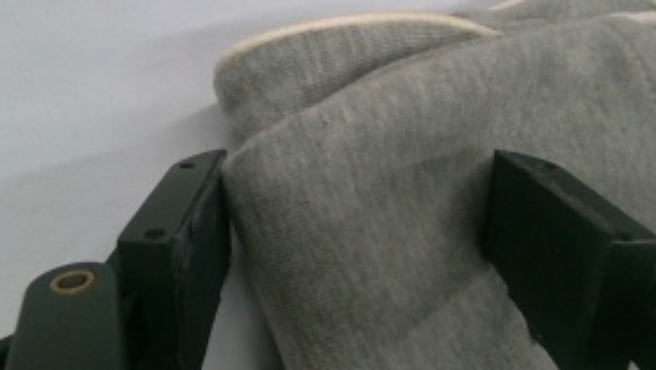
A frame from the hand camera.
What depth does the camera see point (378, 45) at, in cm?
9.1 centimetres.
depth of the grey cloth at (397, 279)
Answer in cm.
8.2 centimetres.
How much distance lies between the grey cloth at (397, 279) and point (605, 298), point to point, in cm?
2.9 centimetres.
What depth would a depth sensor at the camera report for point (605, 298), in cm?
6.6 centimetres.
